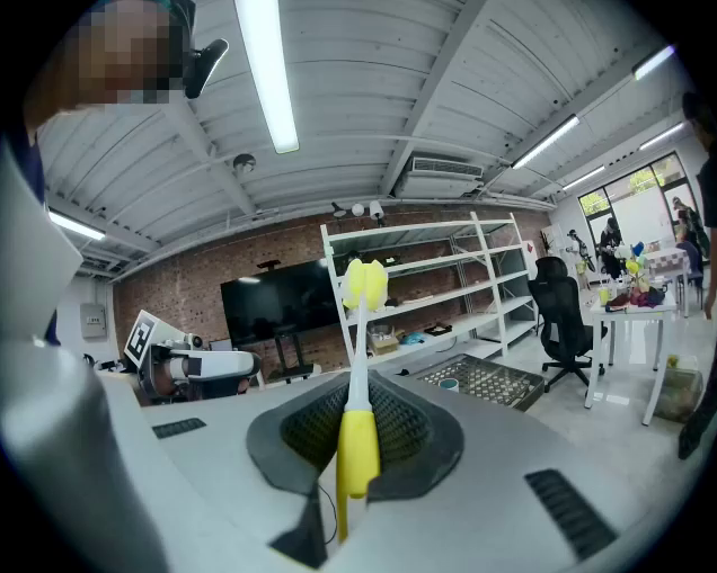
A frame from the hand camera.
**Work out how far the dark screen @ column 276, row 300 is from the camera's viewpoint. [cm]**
Roughly 166.3 cm

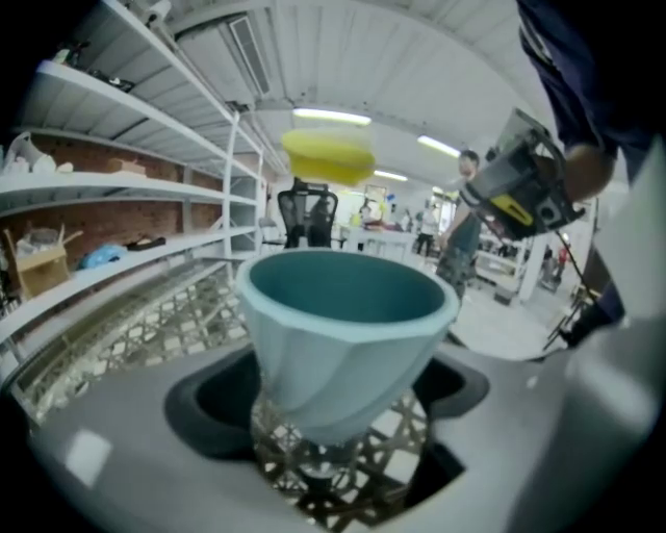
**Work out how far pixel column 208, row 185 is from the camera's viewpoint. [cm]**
Roughly 175.8 cm

